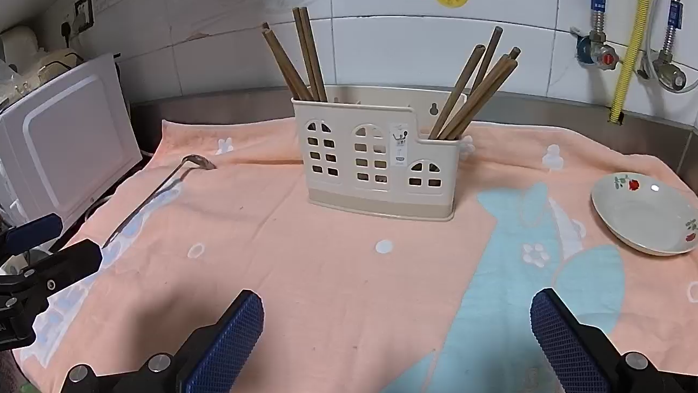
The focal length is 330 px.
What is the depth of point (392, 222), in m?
0.401
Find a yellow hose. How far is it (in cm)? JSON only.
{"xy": [616, 104], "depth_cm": 42.4}
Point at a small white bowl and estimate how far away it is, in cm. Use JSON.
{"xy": [643, 211], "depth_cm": 39.0}
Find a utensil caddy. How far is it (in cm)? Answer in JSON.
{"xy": [367, 155], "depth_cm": 36.8}
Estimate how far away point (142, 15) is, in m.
0.434
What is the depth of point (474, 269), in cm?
33.8
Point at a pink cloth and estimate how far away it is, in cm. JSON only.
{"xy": [355, 313], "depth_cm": 29.3}
